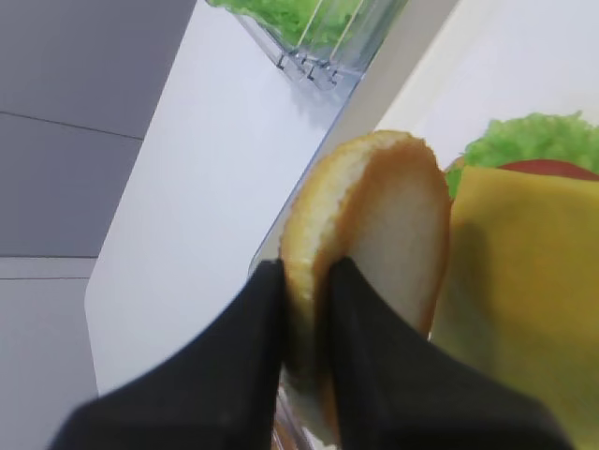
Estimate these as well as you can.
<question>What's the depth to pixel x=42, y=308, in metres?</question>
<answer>~0.725 metres</answer>
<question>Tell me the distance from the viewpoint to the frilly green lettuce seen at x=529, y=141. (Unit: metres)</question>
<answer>~0.193 metres</answer>
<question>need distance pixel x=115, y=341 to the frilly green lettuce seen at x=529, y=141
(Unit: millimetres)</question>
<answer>~601 millimetres</answer>
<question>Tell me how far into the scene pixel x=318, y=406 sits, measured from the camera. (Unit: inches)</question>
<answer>~4.6 inches</answer>
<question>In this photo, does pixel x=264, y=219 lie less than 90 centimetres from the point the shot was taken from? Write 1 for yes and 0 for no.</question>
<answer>1</answer>
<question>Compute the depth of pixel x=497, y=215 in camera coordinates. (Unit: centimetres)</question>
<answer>~17.7 centimetres</answer>
